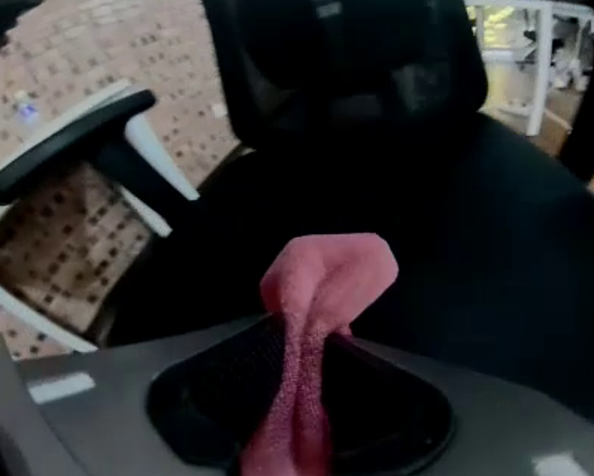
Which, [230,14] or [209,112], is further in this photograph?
[209,112]

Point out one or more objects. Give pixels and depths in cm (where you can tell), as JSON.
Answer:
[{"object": "seat", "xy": [500, 251]}, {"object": "cloth", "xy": [312, 340], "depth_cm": 10.4}]

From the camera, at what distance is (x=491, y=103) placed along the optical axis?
1073 mm

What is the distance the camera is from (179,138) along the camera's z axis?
1.170m

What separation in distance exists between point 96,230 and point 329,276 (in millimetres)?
1229

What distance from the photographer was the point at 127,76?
80.1 cm

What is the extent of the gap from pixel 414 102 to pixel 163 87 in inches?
52.41

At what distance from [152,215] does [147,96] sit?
100.5 centimetres

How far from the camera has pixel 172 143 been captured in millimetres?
1137

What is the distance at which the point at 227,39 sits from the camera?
0.295 meters

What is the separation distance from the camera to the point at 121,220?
0.976 meters

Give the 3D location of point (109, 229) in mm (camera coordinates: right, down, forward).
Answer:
(-918, -17, 928)

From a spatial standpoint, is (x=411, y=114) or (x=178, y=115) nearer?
(x=411, y=114)

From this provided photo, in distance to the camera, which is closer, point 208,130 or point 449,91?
point 449,91

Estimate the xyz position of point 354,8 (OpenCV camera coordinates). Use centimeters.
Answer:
(8.3, -33.4, 22.2)

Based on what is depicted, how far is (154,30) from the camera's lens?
2.668ft

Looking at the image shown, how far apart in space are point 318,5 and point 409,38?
0.490 feet

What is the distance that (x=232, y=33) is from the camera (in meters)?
0.289
